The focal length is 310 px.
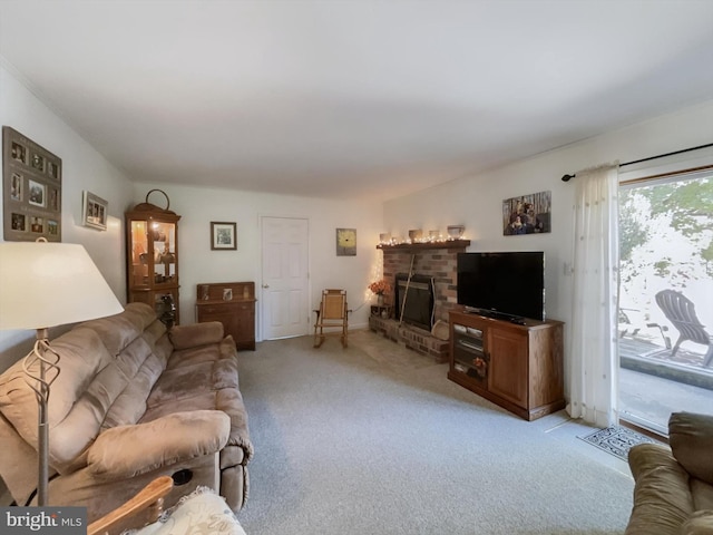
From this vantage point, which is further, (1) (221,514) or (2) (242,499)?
(2) (242,499)

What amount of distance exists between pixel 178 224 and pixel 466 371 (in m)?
4.30

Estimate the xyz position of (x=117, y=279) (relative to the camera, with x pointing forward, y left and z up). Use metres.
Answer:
(3.43, 2.65, -0.13)

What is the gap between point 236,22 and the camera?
133 cm

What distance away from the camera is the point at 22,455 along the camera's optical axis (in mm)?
1258

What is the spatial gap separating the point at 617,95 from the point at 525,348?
1.90 meters

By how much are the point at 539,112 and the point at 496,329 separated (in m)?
1.83

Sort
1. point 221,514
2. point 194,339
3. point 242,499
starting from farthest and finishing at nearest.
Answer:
point 194,339 → point 242,499 → point 221,514

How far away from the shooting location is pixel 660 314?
2910 mm

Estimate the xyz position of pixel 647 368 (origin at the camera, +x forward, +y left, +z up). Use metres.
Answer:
(3.44, -3.24, -1.12)

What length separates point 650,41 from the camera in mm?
1443

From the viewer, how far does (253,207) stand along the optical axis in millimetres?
4922

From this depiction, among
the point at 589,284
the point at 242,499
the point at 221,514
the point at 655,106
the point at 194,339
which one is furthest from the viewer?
the point at 194,339

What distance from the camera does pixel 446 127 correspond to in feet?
7.98

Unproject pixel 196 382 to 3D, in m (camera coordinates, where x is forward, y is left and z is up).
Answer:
(2.34, 1.21, -0.87)

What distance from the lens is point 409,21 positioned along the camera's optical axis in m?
1.31

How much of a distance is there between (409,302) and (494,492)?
3205 millimetres

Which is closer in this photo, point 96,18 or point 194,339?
point 96,18

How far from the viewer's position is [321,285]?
5477 millimetres

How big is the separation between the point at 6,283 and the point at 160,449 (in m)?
0.90

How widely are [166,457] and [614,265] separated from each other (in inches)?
125

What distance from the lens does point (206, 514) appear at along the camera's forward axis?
1.09 m

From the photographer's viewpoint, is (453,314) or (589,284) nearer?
(589,284)
